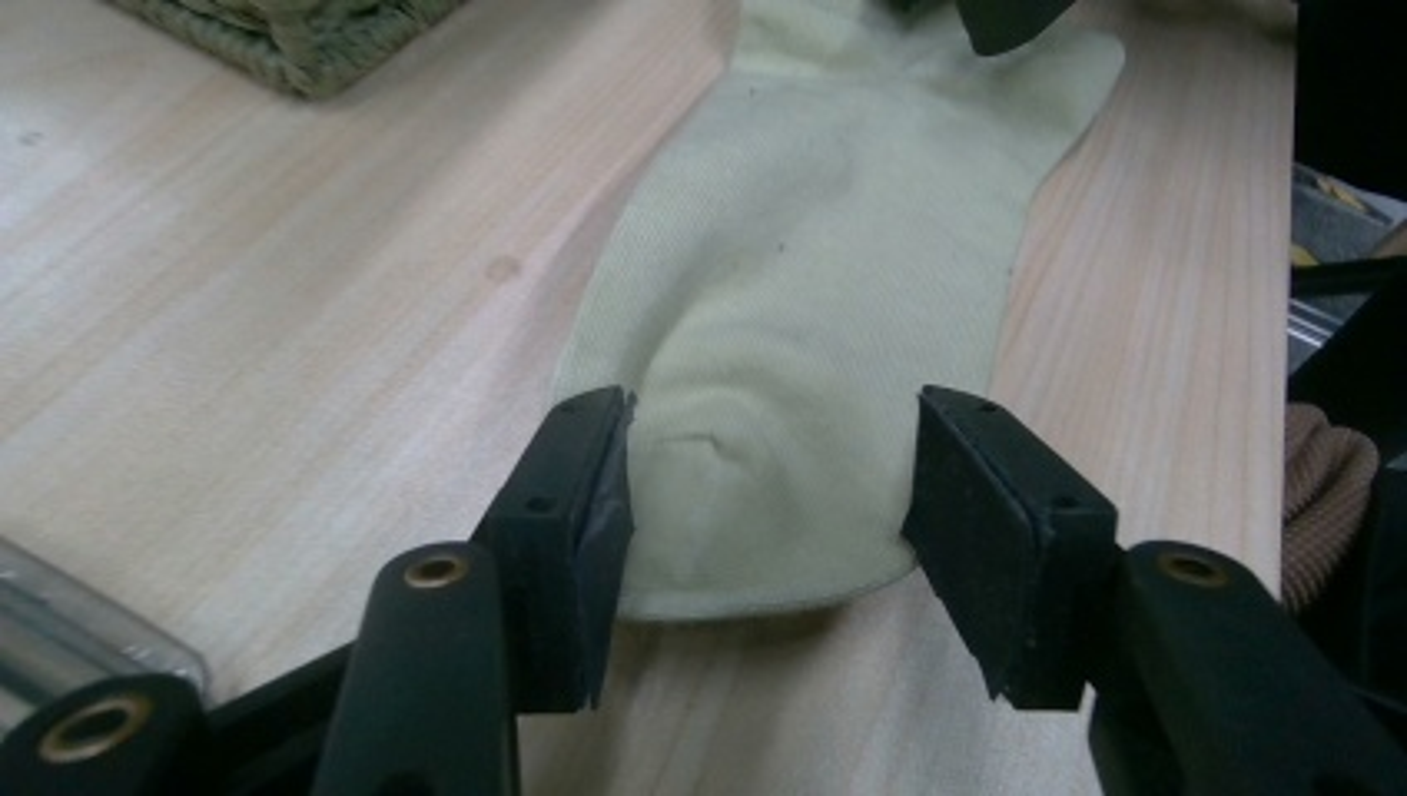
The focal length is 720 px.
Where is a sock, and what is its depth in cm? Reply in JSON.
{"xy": [798, 290], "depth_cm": 13.2}
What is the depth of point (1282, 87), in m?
0.216
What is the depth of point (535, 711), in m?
0.070
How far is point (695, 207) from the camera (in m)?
0.133
